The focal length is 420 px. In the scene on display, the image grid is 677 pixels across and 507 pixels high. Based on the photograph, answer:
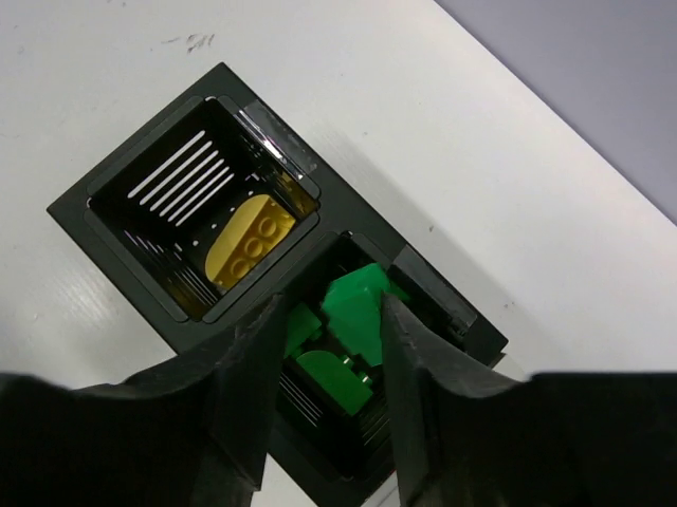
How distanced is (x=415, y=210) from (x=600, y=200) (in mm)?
151

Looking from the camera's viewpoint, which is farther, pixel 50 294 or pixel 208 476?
pixel 50 294

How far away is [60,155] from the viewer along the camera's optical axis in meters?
0.323

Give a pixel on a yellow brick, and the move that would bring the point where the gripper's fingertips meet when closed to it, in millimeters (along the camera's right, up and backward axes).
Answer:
(249,242), offset (-56, 24, -113)

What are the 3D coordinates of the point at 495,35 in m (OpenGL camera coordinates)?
(0.121, 0.176, -0.335)

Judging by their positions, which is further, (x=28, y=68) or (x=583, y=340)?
(x=28, y=68)

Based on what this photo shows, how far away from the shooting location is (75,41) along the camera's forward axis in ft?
1.111

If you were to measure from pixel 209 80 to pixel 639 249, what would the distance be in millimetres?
335

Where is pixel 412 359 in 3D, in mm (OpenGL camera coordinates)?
(14, -23, -87)

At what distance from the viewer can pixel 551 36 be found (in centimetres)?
29.8

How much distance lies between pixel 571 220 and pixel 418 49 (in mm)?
189

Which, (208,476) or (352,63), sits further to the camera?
(352,63)

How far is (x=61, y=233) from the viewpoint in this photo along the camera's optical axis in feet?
1.027

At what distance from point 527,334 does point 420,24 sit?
269 millimetres

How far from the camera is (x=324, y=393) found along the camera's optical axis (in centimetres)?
24.9

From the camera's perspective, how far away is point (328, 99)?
337mm

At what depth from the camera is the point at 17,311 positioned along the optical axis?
30.3 centimetres

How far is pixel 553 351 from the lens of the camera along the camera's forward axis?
311 millimetres
